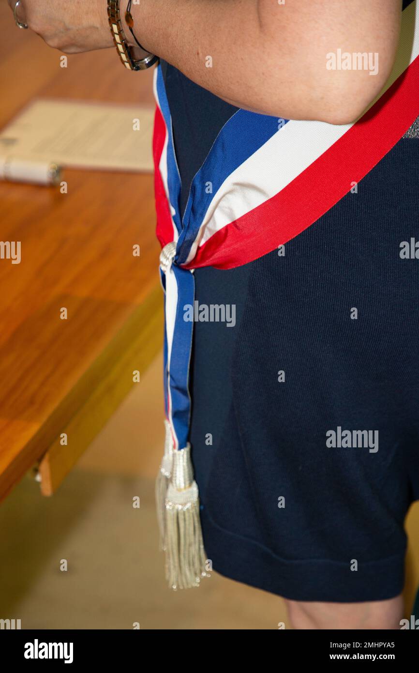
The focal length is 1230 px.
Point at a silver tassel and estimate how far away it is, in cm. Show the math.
Location: (184, 526)
Opposite edges: (181, 450), (185, 588)
Apparent span = √((185 - 181)² + (588 - 450)²) = 138 px
Real span ≈ 12.0 cm
Distance = focal length × real span / apparent span = 1230 × 12.0 / 138 = 107.0 cm
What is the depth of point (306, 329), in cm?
92.8
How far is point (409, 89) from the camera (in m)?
0.868
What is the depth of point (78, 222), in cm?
122.7
